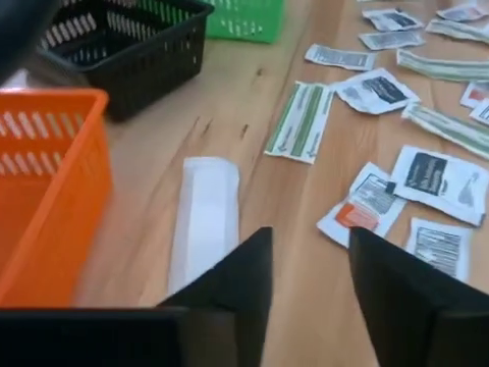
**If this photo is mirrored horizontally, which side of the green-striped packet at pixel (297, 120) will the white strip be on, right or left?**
right

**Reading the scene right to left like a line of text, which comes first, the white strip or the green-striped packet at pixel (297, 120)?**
the green-striped packet

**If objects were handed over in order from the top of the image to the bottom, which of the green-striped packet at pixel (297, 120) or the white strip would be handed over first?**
the green-striped packet

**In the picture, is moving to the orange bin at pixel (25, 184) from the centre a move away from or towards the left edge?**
towards

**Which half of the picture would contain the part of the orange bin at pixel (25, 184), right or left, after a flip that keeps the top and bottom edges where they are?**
right

